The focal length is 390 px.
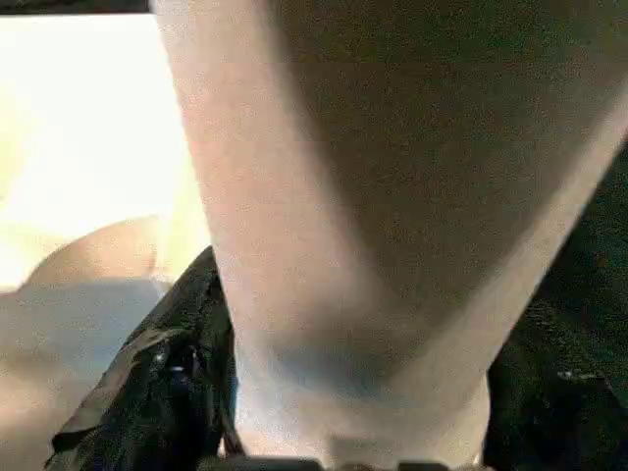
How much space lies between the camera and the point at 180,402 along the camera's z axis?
2.66 inches

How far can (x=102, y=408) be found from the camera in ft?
0.188

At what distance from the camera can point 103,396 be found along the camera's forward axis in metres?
0.059

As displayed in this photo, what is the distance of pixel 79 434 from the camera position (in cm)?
5.4

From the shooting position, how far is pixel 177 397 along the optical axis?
0.220 feet

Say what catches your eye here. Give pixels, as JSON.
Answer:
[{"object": "leg", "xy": [374, 197]}]

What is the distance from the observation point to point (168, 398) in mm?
65
